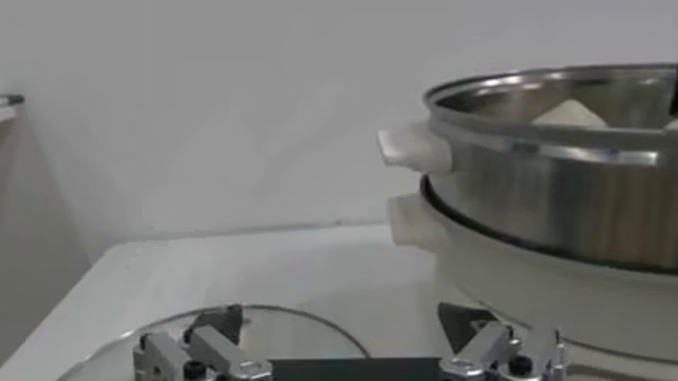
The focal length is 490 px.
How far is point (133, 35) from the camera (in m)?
0.615
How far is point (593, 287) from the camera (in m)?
0.265
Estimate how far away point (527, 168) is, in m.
0.270
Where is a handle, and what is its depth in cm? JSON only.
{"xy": [412, 150], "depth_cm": 33.2}
